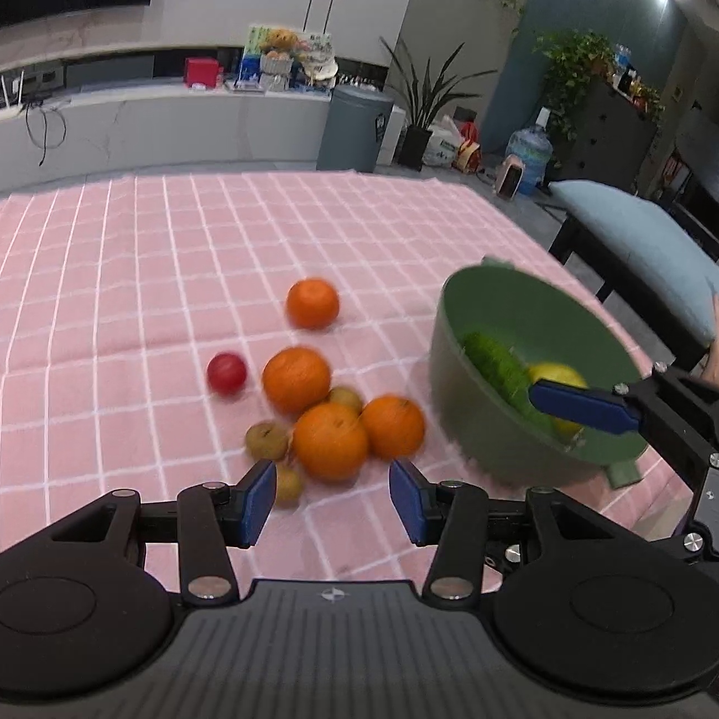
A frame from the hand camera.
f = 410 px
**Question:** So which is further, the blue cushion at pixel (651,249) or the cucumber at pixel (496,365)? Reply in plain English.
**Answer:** The blue cushion is further away.

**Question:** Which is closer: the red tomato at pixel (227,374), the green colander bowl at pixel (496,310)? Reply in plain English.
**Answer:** It's the red tomato.

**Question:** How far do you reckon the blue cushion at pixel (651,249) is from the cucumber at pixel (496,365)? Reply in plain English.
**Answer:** About 52.5 cm apart.

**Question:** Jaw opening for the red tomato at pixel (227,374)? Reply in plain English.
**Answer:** I'd estimate 2.9 cm.

